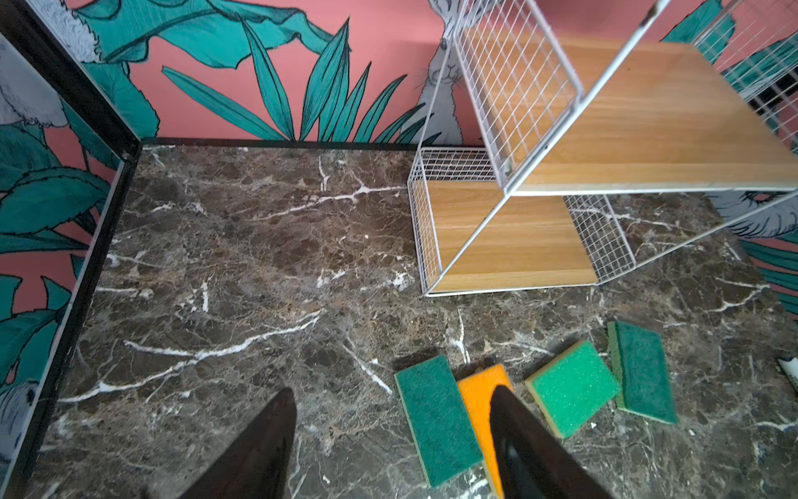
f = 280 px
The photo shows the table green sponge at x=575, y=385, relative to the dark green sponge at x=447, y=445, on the right.
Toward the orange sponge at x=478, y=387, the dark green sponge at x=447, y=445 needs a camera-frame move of 1.8 inches right, 1.9 inches up and 1.3 inches forward.
